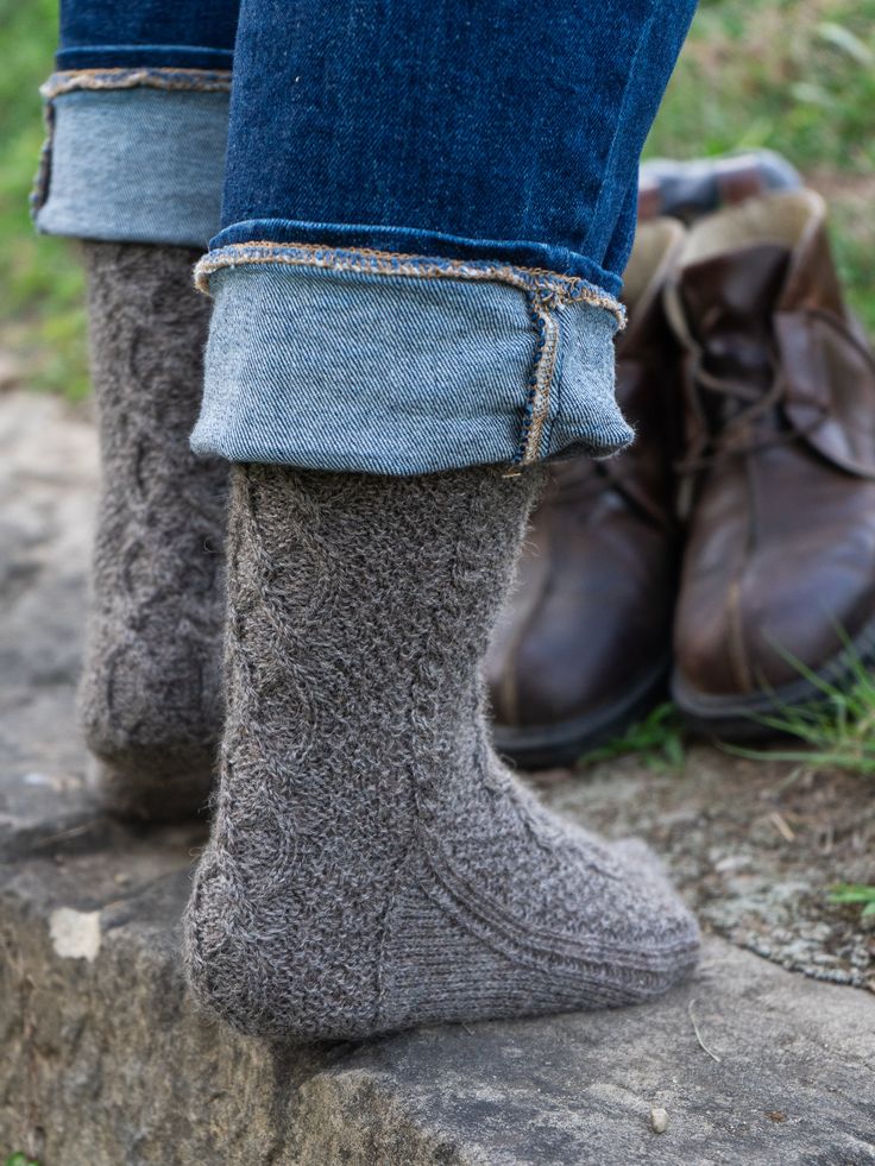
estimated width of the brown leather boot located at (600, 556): 3.6 inches
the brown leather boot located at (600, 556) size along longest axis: 13.2 inches
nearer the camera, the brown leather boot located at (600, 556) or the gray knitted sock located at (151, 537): the gray knitted sock
